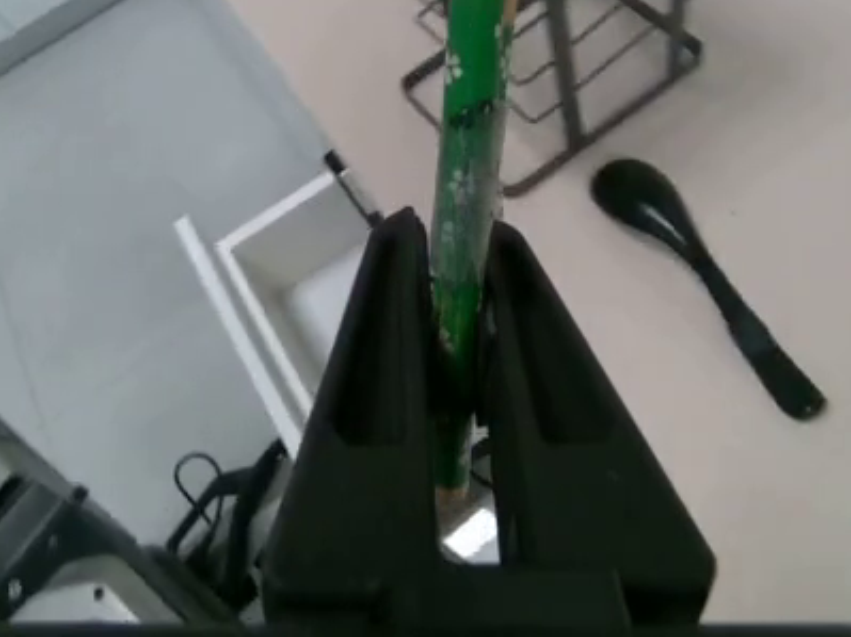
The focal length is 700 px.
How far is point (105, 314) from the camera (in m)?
1.436
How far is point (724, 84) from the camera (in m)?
0.415
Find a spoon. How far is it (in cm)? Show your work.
Location: (711, 275)
Endpoints: (608, 164), (824, 405)
Size in pixels = sqrt((824 - 608)^2 + (405 - 164)^2) = 324 px
Physical size: about 15.8 cm
Depth = focal length * physical size / size in pixels = 700 * 15.8 / 324 = 34.1 cm
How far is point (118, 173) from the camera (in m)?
1.523
